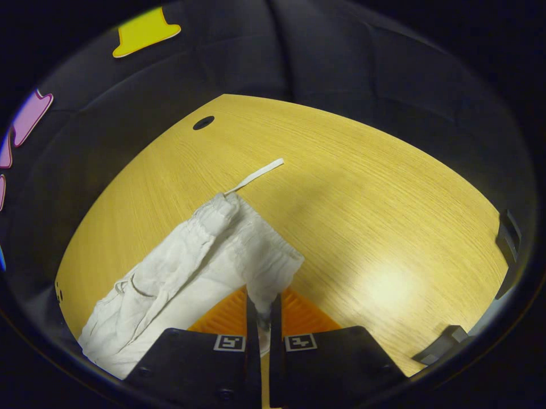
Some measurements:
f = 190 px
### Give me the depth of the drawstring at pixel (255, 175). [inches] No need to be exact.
9 in

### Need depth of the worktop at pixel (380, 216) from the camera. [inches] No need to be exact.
6 in

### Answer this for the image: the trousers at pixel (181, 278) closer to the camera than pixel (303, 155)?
yes

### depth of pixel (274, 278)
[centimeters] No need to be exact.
14 cm

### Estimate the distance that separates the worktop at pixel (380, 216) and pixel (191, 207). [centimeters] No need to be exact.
23 cm

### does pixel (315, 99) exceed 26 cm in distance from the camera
yes

